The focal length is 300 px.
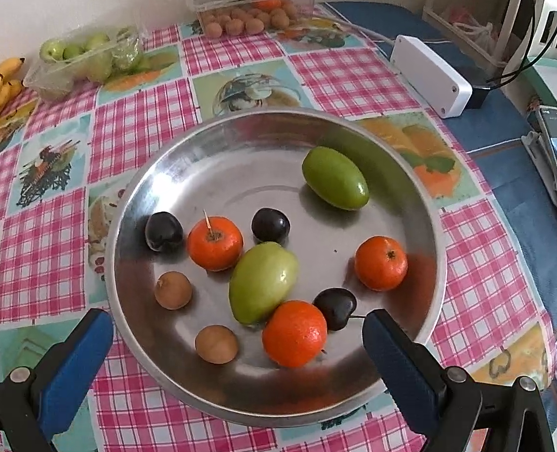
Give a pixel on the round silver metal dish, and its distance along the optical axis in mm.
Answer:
[160,164], 213 mm

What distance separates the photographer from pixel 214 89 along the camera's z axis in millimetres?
295

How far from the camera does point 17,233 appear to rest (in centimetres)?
21.5

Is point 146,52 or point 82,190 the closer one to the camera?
point 82,190

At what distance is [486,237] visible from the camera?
0.216 meters

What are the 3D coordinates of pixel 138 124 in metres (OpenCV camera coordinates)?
(-0.144, -0.108, 0.275)

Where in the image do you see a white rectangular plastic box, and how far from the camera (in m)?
[432,76], 0.272 m

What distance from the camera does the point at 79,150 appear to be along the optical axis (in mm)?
262

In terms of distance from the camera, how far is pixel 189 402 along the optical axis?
13.5 centimetres

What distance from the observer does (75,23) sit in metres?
0.318

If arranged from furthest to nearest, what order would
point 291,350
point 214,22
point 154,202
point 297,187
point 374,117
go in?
point 214,22, point 374,117, point 297,187, point 154,202, point 291,350

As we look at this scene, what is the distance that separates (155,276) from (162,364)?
6.9 cm

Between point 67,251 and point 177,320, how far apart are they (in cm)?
12.4

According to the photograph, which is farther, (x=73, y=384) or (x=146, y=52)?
(x=146, y=52)

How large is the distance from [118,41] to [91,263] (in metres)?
0.279

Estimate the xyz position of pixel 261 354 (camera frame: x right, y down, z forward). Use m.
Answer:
(-0.009, 0.083, 0.178)

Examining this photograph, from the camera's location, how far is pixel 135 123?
27.5 cm

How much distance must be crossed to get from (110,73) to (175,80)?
11.1 centimetres

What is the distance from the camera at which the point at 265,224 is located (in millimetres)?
200
